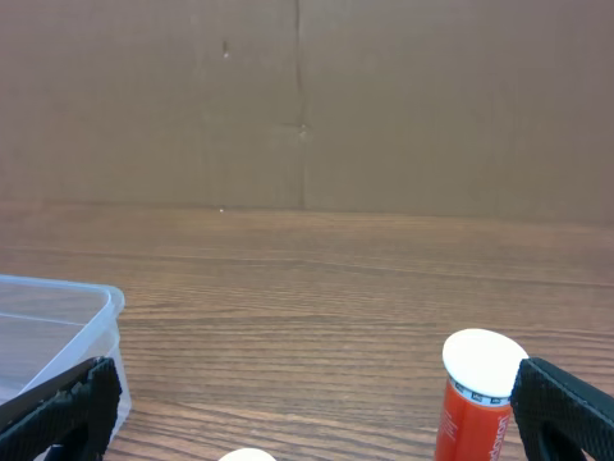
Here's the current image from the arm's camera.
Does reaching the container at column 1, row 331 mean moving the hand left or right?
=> left
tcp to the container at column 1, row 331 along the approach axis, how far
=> ~0.184 metres
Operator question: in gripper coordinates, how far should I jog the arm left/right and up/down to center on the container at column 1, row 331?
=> left: 0.240 metres and down: 0.134 metres
